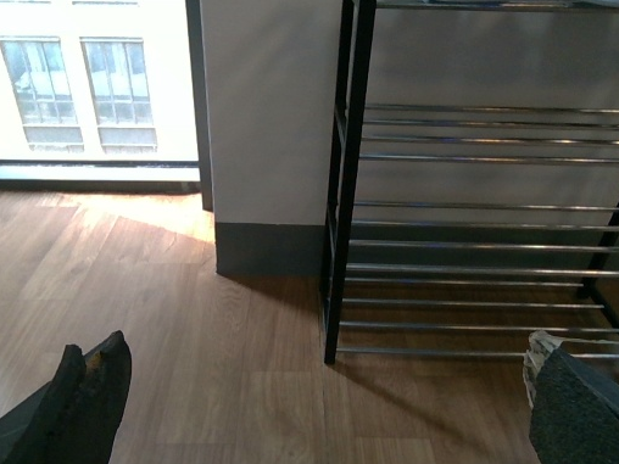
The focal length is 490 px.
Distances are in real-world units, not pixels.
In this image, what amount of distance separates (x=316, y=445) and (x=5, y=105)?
133.7cm

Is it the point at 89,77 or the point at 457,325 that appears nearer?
the point at 457,325

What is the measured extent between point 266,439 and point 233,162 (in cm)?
46.7

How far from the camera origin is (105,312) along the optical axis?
0.826 meters

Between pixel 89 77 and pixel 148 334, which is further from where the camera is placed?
pixel 89 77

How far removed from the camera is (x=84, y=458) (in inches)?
2.96

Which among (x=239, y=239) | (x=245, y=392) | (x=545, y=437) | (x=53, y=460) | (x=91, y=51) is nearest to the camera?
(x=53, y=460)

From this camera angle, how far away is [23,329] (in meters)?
0.780

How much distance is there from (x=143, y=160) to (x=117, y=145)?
0.095 m

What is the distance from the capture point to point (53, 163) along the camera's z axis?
1.376 metres

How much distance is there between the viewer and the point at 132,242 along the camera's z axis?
3.405 feet

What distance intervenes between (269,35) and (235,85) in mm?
98

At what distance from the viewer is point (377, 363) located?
0.768 m

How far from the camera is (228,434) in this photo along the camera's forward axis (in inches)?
25.28

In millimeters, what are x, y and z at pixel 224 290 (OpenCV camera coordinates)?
(-159, 110, 904)

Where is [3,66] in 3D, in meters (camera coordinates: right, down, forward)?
(-0.860, -0.466, 1.322)

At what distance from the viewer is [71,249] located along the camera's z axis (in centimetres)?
100.6

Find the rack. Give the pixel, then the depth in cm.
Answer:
[347, 193], 63.8 cm
